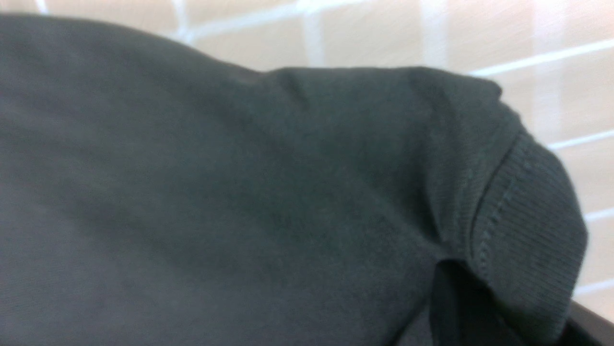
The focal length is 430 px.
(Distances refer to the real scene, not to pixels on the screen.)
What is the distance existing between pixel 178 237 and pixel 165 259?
0.011 meters

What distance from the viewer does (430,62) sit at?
180mm

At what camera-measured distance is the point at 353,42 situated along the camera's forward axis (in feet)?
0.578

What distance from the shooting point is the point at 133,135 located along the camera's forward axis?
0.167 meters

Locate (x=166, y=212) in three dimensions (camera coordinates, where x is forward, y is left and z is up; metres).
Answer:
(0.171, 0.059, -0.012)

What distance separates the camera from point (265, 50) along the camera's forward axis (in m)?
0.175

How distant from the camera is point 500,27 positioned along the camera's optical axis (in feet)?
0.584

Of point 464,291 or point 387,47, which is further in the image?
point 387,47

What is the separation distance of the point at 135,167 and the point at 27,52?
6.7 centimetres

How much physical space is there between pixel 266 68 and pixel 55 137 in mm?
88

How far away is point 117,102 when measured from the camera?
170mm

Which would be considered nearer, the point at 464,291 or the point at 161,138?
the point at 464,291

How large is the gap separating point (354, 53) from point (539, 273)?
11.9 cm

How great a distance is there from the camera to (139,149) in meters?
0.167

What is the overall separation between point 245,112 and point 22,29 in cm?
10.1

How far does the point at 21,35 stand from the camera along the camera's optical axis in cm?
17.6

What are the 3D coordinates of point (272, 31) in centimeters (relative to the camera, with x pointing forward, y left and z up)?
(17.3, 1.7, 5.9)

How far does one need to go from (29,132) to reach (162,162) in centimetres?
5.8

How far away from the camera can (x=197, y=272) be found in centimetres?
17.1

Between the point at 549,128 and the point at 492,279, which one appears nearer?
the point at 492,279

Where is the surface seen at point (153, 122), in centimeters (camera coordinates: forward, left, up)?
(16.5, 6.2, 2.2)
